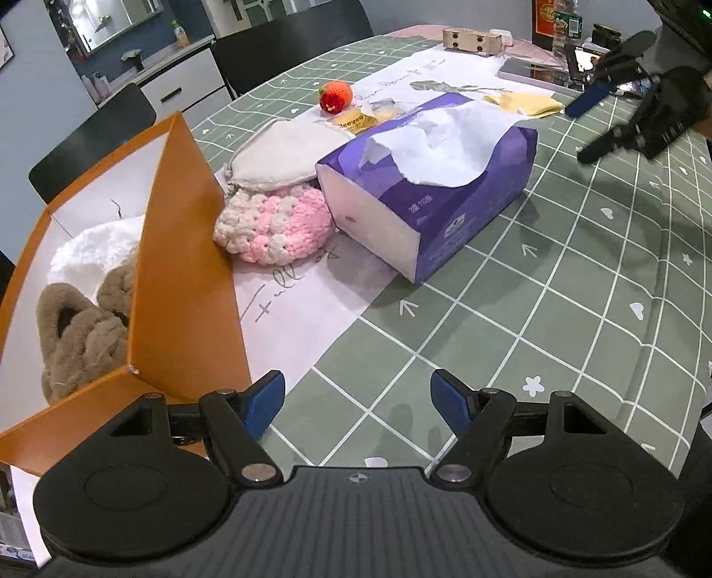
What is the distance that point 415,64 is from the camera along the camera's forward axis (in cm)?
47.8

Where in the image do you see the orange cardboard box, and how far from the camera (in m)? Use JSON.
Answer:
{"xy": [187, 284], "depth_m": 0.173}

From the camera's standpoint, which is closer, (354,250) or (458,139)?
(458,139)

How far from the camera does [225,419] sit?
80mm

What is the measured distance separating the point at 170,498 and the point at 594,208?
1.093 feet

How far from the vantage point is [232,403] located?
0.097 m

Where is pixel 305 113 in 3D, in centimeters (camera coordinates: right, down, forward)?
(-7.5, -26.5, 42.5)

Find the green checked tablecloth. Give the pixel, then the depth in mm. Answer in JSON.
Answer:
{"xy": [556, 311], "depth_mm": 197}

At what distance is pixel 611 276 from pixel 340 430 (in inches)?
8.81

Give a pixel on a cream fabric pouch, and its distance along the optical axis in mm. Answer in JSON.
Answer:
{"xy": [285, 155], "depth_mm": 295}

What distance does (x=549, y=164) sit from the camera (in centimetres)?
27.7

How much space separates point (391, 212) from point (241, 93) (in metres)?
0.660

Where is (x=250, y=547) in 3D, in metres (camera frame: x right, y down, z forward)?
(-0.017, 0.040, 0.040)

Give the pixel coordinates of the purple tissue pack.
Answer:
(434, 191)

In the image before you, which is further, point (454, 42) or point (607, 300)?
point (454, 42)

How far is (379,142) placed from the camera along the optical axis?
0.159 metres

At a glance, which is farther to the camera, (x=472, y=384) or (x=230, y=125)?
(x=230, y=125)

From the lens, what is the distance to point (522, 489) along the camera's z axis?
5.1 cm

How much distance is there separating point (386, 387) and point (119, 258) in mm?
281

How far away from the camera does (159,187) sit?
0.174 m

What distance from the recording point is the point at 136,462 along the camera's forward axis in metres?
0.055
